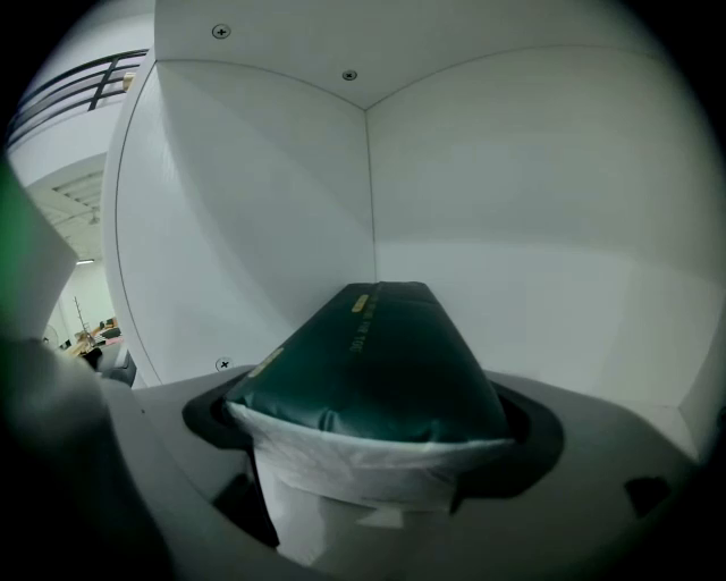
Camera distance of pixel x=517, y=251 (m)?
about 0.101 m
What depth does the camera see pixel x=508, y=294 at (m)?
about 0.112 m
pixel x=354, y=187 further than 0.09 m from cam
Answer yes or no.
yes
